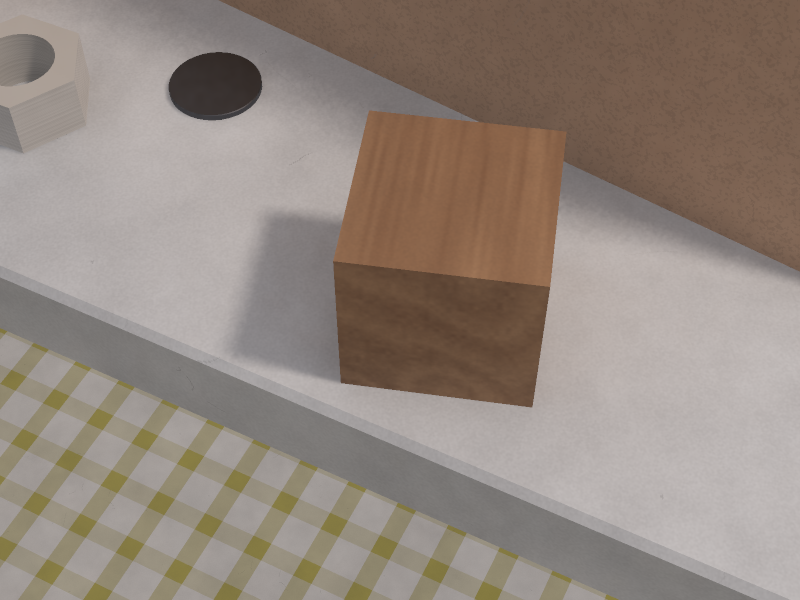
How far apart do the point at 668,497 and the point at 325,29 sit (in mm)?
166

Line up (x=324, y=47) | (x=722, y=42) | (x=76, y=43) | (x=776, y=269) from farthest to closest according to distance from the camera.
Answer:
(x=324, y=47)
(x=76, y=43)
(x=776, y=269)
(x=722, y=42)

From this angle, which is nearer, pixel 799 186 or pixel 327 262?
pixel 799 186

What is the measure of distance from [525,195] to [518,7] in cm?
6.3

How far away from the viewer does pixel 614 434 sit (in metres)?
0.30

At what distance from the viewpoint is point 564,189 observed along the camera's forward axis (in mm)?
342

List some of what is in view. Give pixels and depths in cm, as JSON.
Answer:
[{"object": "coin", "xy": [215, 86], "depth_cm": 36.3}]

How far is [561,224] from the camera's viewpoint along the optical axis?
33.5 cm

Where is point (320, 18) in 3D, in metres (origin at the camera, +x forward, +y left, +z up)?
(0.367, 0.022, 0.079)

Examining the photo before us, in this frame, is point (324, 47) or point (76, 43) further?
point (324, 47)

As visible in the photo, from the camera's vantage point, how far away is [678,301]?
320mm

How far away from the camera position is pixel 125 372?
33.4 cm

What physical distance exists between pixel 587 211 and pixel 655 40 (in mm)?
53

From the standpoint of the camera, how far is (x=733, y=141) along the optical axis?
309 mm

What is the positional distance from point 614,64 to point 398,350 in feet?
0.29

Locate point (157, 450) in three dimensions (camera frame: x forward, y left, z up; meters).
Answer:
(1.395, 0.259, -0.161)

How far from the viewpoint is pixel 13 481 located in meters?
1.37

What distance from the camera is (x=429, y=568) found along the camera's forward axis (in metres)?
1.31
